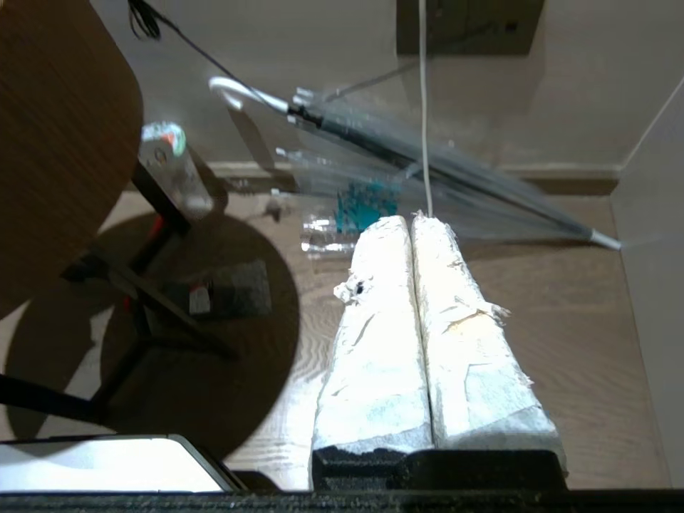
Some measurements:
Estimate, in the real 3D scene, the distance from pixel 494,33 to the wooden floor seen at 566,335. -> Approx. 503 mm
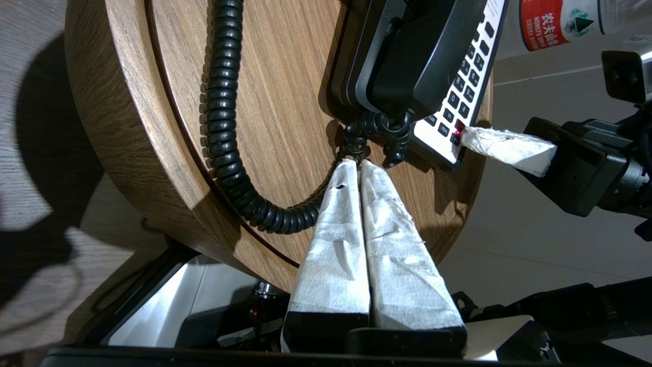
Estimate, in the real 3D scene, the distance from pixel 340,256 to the handset seen at 428,56. -> Approx. 156 mm
